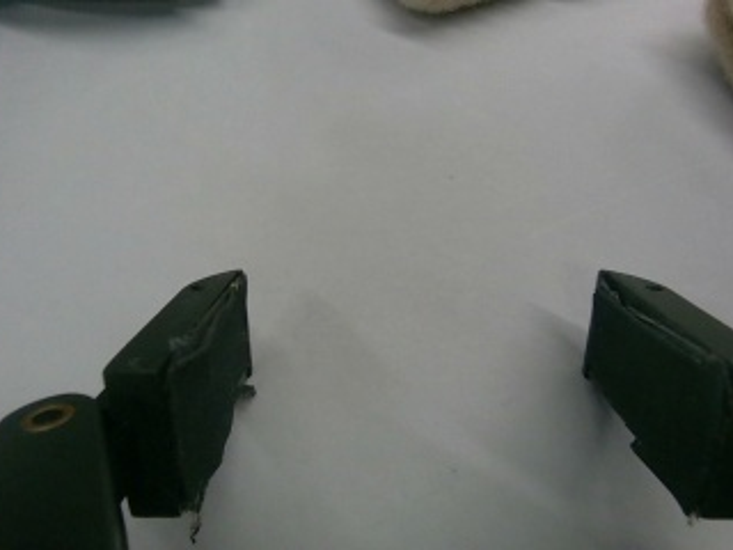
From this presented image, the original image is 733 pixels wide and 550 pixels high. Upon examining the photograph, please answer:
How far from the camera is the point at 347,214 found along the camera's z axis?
0.415 ft

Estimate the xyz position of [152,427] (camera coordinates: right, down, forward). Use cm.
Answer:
(-2.7, 1.9, 6.3)

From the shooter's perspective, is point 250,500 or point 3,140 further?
point 3,140

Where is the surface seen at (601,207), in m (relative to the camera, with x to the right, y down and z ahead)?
(0.060, -0.017, 0.126)

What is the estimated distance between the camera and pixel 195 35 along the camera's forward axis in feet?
0.536

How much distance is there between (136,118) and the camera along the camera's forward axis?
0.145 metres

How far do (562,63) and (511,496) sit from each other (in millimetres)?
128

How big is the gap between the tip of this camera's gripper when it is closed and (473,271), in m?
0.017

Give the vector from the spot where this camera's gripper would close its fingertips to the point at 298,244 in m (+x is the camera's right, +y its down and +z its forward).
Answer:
(-0.028, -0.014, 0.010)

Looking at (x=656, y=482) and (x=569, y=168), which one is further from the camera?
(x=569, y=168)

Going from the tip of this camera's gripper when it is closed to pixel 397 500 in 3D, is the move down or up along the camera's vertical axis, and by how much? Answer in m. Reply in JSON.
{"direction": "down", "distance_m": 0.036}

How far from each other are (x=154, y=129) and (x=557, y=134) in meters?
0.114

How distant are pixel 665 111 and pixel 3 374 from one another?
183mm

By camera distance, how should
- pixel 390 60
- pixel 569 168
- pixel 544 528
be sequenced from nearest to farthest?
pixel 544 528
pixel 569 168
pixel 390 60

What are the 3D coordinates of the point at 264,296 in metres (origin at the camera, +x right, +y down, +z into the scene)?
(-0.023, 0.005, 0.116)

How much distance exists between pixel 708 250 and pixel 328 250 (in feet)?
0.305

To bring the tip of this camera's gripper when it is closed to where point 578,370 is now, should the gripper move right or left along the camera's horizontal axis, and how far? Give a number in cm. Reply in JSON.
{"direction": "right", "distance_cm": 3.4}

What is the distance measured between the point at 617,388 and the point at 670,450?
0.54 inches

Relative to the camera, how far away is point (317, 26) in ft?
0.539

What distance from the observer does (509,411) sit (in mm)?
101

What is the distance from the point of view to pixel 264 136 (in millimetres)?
140

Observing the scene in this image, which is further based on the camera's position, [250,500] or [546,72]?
[546,72]

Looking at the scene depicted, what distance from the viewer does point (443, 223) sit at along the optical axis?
12.4cm

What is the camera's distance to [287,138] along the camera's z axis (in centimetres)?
14.0

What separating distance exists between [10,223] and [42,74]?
0.057 metres

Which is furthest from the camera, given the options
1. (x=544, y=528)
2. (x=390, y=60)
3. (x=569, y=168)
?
(x=390, y=60)

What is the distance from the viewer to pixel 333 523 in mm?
92
